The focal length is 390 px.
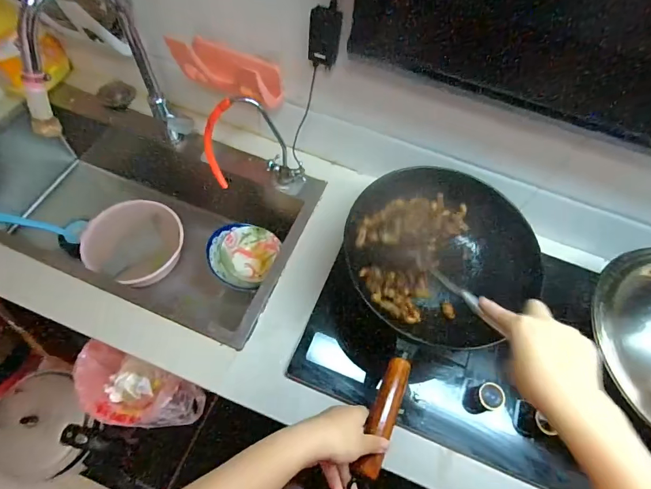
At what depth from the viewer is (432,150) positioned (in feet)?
2.911

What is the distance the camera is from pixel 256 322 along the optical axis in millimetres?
747

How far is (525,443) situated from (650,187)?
660 millimetres

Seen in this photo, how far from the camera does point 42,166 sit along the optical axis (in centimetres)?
106.8

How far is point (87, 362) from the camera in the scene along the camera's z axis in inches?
29.30

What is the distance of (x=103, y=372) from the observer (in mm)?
761

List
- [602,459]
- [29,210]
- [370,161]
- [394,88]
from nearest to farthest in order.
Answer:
[602,459] < [394,88] < [370,161] < [29,210]

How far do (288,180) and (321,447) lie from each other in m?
0.613

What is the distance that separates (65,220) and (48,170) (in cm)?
14.4

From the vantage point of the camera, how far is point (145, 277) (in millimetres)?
948

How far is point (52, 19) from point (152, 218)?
0.494 m

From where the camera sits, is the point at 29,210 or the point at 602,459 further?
the point at 29,210

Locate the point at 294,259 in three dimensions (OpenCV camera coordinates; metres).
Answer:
(-0.067, 0.033, 0.825)

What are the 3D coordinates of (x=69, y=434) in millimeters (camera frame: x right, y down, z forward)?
(-755, 561, 1146)

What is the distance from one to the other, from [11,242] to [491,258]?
111.8 cm

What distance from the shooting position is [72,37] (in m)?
0.950

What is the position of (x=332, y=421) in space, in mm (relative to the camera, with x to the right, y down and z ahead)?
(7, 194, 426)

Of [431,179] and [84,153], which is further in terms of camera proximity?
[84,153]

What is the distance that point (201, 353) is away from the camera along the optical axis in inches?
27.98

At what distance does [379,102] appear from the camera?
0.837m

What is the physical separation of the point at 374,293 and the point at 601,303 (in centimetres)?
35.6

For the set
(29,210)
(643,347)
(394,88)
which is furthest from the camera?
(29,210)

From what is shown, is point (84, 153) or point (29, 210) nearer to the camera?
point (29, 210)
